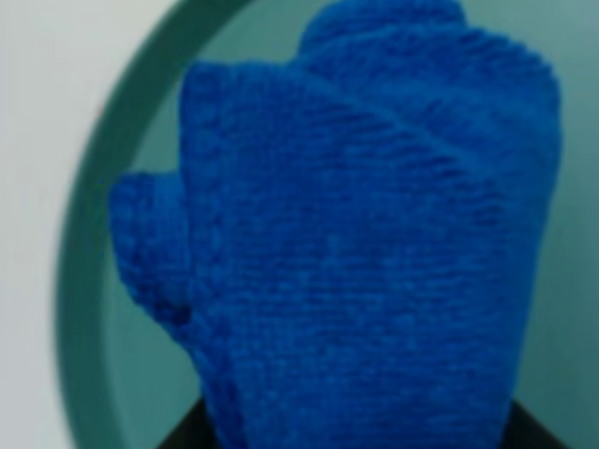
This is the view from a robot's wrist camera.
[INFO] viewer distance to the surface at 568,285: 16.4 cm.
[INFO] the surface at 26,101 camera distance: 22.0 cm.
[INFO] 3D dist the surface at 568,285 to the surface at 4,234: 17.7 cm.
